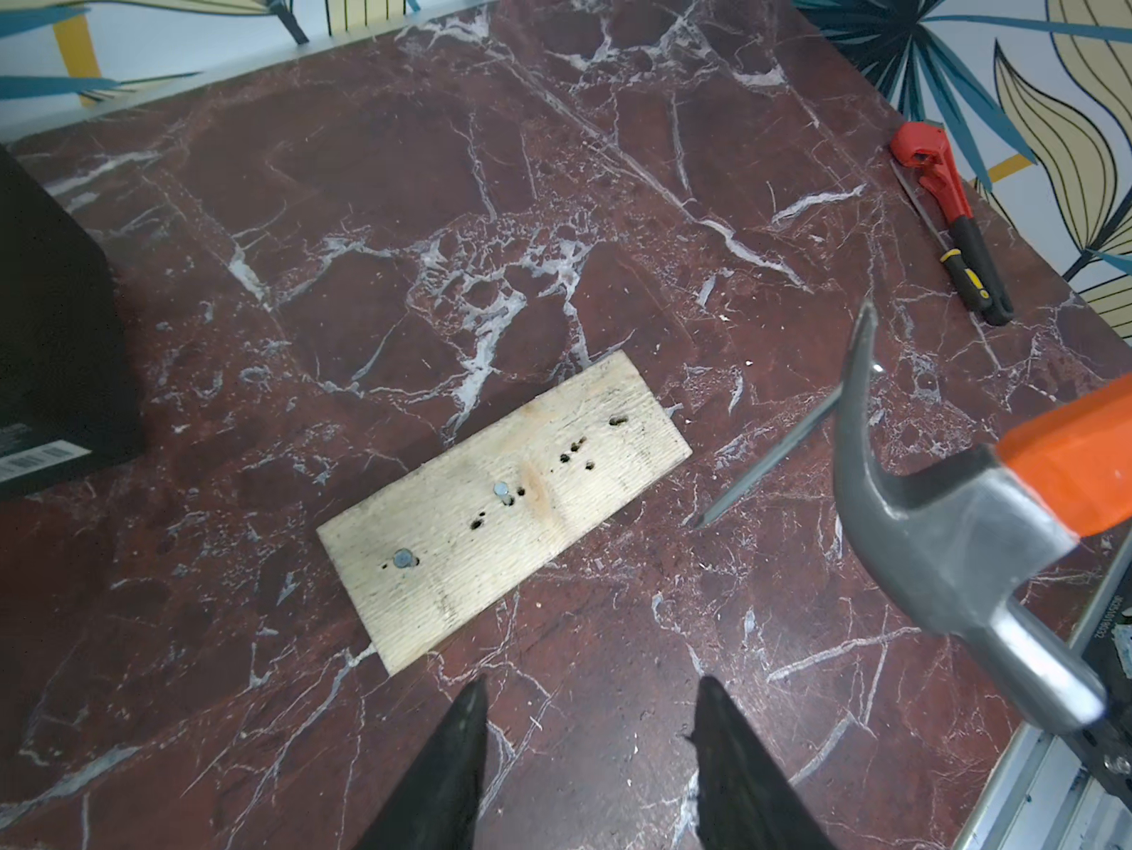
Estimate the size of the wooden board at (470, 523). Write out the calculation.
True size ≈ 19.8 cm
Endpoints: (354, 602), (654, 398)
Size in pixels = sqrt((654 - 354)^2 + (602 - 398)^2) = 363 px
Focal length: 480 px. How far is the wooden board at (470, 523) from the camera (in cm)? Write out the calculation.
Distance from the camera = focal length * true size / size in pixels = 480 * 19.8 / 363 = 26.2 cm
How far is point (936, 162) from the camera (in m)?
0.49
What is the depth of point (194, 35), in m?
0.37
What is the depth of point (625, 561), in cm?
30.9
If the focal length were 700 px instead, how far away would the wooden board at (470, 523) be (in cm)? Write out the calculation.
Distance from the camera = focal length * true size / size in pixels = 700 * 19.8 / 363 = 38.2 cm
